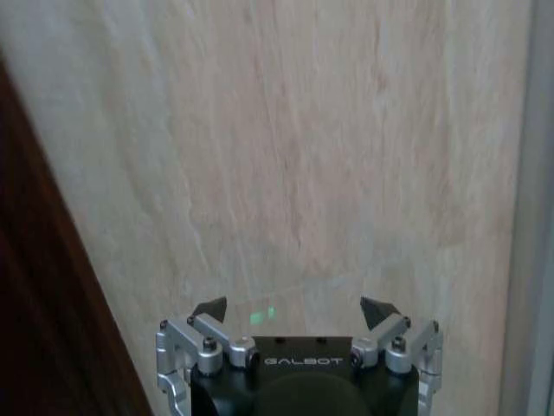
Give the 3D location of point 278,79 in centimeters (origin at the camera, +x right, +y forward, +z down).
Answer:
(-0.3, 28.6, -10.1)

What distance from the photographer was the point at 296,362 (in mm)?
129

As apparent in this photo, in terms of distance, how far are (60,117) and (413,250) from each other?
0.415m

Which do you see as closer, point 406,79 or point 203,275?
point 406,79

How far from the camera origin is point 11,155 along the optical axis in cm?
29.7

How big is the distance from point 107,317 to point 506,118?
0.505 m

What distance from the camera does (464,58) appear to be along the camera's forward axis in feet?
0.914

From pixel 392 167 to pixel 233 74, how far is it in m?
0.187

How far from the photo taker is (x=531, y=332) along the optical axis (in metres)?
0.330

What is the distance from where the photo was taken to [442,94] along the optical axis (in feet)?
0.947

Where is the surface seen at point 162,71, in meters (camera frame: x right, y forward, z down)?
(-0.121, 0.286, -0.107)

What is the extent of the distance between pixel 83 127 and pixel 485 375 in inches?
22.33

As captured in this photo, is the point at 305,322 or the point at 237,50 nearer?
the point at 237,50

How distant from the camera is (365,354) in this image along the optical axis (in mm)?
128

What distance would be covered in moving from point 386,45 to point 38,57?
0.349 m

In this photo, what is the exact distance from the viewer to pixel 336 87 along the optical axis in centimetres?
28.8

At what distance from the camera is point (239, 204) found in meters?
0.328

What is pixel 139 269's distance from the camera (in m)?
0.355

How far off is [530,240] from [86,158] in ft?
1.621

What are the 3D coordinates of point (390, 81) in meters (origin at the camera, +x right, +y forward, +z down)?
(0.111, 0.286, -0.099)

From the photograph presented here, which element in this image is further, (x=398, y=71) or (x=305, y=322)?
(x=305, y=322)
